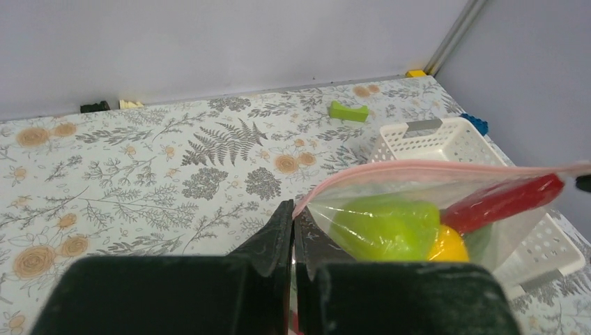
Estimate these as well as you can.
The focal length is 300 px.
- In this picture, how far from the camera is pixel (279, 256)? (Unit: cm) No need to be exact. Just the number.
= 8
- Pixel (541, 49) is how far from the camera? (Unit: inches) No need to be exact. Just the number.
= 24
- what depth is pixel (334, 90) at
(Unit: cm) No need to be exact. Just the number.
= 67
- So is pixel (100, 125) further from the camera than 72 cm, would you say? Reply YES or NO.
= NO
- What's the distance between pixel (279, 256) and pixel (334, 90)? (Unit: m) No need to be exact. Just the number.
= 0.63
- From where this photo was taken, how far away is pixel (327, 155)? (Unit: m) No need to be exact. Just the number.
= 0.55
